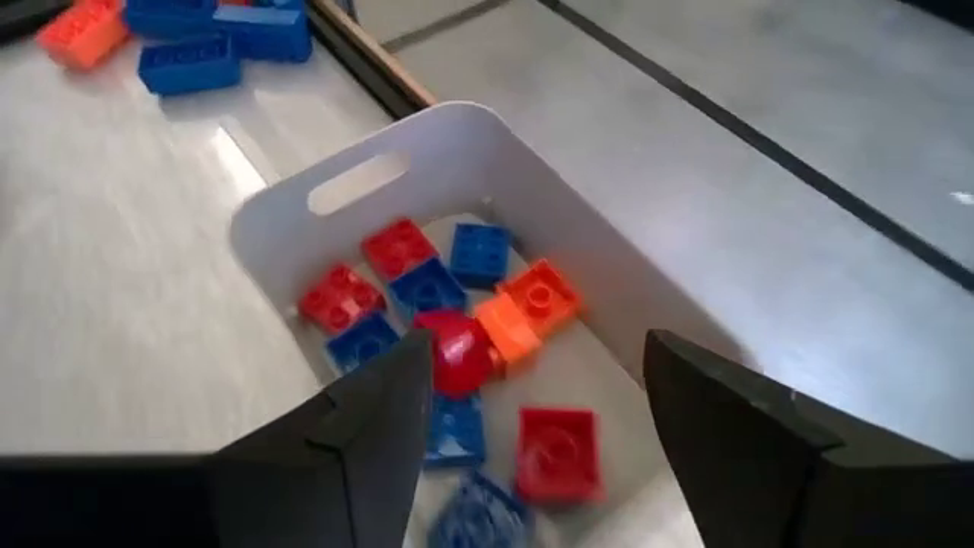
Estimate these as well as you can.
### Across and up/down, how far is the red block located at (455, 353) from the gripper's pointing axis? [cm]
2.4 cm left and 5.7 cm down

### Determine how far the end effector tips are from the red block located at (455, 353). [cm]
~11.8 cm

